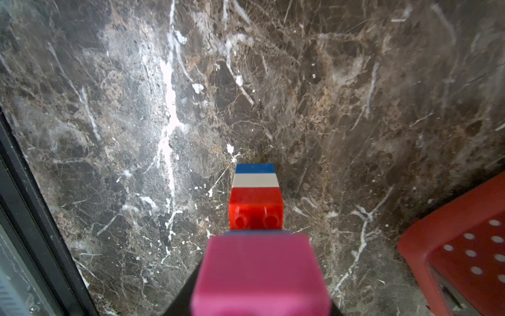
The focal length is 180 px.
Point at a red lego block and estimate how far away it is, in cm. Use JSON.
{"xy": [256, 204], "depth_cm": 9.9}
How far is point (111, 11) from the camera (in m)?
0.146
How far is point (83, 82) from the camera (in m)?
0.164
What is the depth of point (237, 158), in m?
0.193
